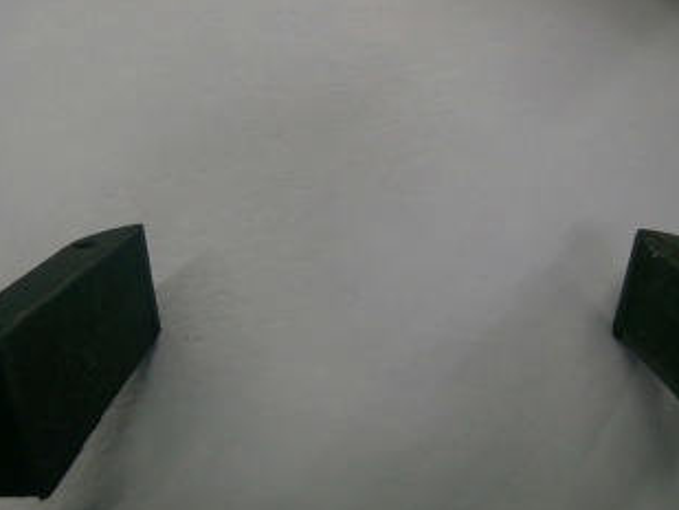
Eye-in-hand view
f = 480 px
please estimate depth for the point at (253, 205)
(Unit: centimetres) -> Roughly 11.0 centimetres.
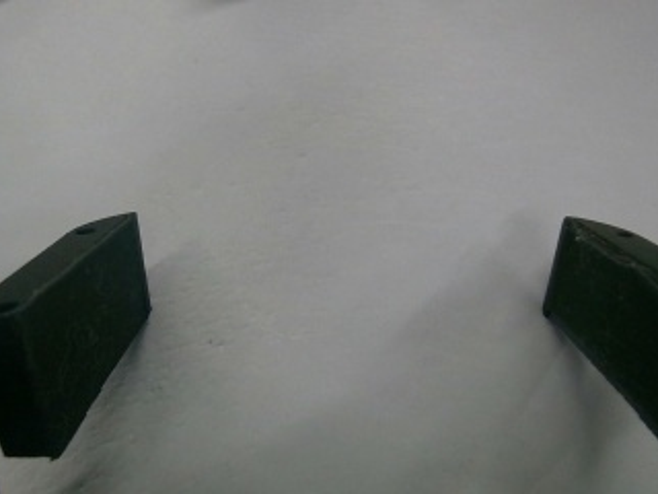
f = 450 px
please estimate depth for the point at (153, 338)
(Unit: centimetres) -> Roughly 9.6 centimetres.
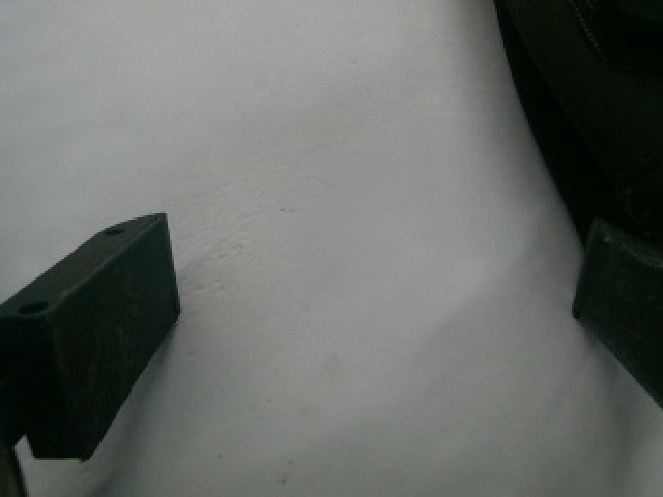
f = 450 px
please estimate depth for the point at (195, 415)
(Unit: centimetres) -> Roughly 9.2 centimetres.
